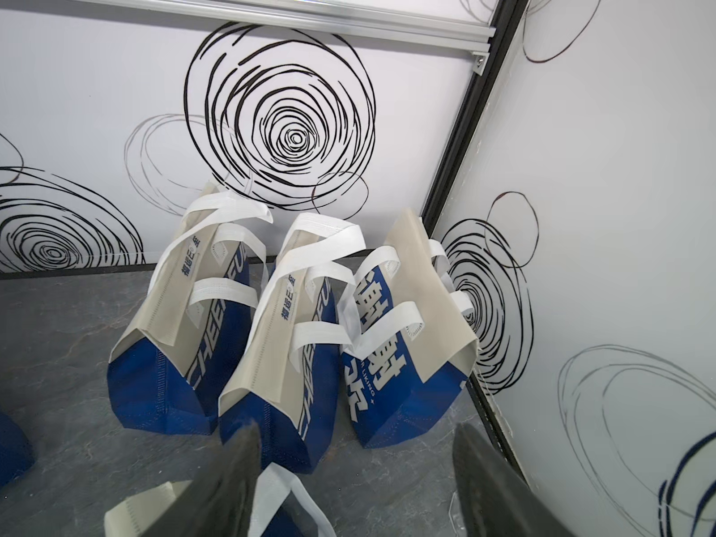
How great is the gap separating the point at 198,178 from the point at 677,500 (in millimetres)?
756

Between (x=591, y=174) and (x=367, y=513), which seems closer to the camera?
(x=591, y=174)

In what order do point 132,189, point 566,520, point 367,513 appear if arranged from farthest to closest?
point 132,189
point 566,520
point 367,513

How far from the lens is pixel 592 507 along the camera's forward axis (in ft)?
1.28

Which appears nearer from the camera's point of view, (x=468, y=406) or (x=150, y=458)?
(x=150, y=458)

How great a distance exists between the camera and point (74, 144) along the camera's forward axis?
0.46 m

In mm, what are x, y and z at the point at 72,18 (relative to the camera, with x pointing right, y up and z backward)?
(-353, 288, -368)

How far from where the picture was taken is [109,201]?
0.54 meters

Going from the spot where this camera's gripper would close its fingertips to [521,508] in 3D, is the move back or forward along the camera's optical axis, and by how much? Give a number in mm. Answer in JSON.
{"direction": "back", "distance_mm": 33}

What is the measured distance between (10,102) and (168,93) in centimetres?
20.2

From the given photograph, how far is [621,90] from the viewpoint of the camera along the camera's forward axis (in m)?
0.33

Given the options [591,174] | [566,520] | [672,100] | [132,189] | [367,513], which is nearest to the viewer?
[672,100]

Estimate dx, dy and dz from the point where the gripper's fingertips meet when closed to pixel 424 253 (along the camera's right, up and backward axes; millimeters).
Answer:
(75, 67, -250)

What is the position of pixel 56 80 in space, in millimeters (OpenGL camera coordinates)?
(-412, 239, -406)

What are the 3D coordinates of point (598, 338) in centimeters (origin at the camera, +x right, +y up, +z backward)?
(29.6, -8.0, -37.1)

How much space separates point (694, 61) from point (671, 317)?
0.22 metres

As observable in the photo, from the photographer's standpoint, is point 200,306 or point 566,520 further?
point 566,520

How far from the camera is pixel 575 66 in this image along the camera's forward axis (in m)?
0.38

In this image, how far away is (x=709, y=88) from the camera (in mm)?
265

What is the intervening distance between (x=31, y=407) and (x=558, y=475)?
0.75m

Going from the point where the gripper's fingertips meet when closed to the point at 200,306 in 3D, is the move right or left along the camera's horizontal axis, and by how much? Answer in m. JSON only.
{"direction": "left", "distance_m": 0.163}

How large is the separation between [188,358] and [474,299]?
1.640ft

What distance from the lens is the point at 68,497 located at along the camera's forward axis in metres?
0.36

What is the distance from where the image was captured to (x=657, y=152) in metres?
0.30

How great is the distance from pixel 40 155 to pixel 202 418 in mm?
458

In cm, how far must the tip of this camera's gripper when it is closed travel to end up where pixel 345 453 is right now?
39.8

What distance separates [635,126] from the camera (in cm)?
32.0
